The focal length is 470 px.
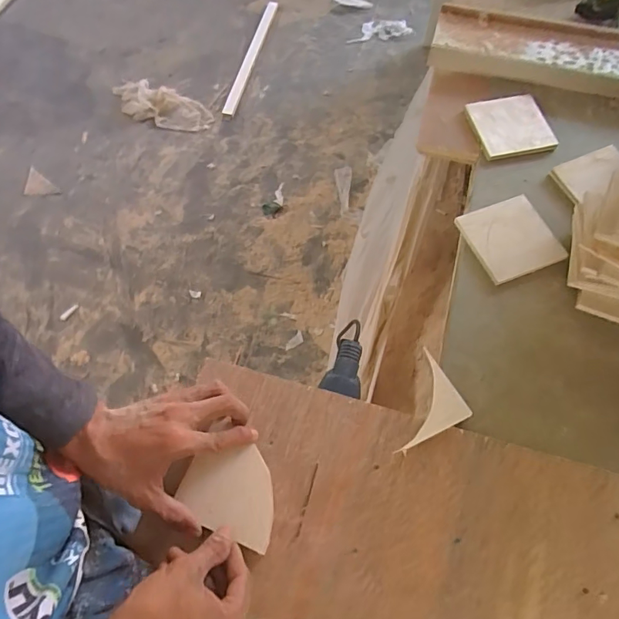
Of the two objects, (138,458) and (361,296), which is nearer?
(138,458)

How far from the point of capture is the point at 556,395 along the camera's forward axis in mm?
498

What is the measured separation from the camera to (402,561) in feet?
1.418

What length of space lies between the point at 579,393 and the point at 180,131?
1.554 meters

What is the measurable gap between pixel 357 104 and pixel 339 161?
0.244 meters

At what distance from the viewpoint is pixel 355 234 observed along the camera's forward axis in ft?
4.720

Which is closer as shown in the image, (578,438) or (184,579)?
(184,579)

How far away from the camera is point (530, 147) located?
62.0cm

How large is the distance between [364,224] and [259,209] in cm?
34.7

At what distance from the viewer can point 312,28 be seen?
1.711 meters

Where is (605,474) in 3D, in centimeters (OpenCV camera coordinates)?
(28.6, 15.9, 45.6)

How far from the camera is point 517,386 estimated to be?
0.503 m

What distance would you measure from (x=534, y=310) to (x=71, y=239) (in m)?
1.424

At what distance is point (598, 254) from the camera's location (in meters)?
0.485

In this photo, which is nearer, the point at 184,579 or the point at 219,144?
the point at 184,579

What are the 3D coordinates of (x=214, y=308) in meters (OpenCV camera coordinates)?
(-0.288, -0.003, 1.420)

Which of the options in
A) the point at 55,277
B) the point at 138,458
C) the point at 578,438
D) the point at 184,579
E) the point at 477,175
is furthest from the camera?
the point at 55,277

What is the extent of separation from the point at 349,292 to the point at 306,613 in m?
1.010

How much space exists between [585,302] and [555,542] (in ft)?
0.847

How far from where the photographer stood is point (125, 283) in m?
1.438

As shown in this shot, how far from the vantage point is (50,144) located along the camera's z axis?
166.9 cm

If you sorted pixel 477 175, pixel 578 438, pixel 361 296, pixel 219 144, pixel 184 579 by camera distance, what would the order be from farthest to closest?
pixel 219 144
pixel 361 296
pixel 477 175
pixel 578 438
pixel 184 579

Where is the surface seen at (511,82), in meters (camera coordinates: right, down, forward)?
(0.282, -0.318, 0.659)
